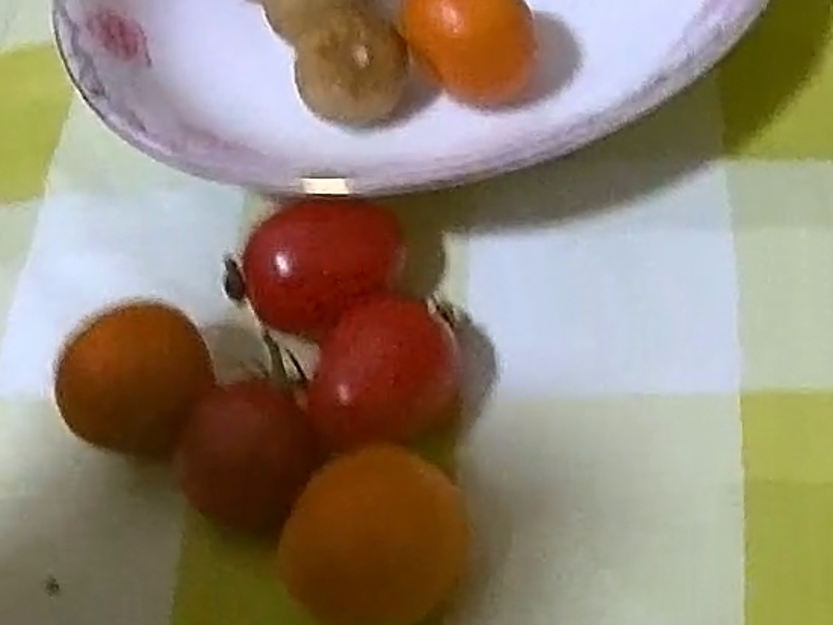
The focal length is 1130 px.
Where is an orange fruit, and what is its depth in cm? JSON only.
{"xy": [375, 545], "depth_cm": 19.3}
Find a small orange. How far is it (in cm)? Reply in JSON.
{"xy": [460, 20], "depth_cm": 22.6}
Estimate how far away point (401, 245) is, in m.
0.228
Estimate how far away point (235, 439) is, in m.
0.213
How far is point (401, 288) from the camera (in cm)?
24.1
